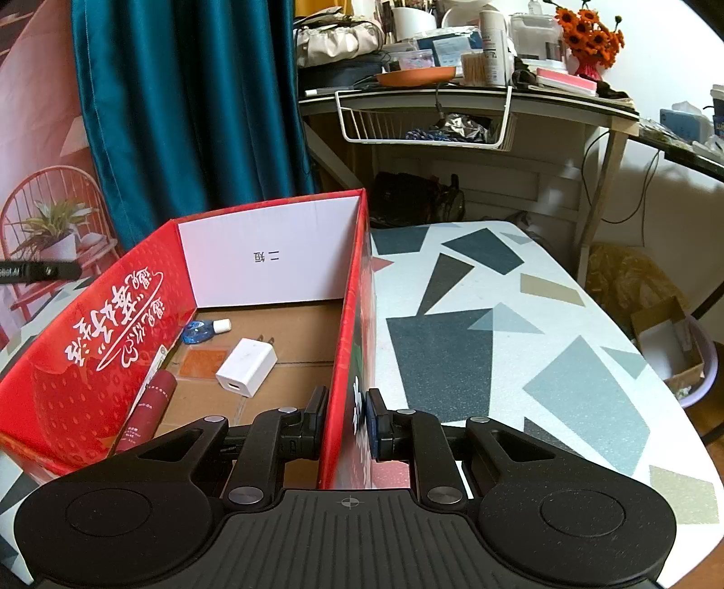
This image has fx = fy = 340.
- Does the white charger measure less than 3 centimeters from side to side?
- No
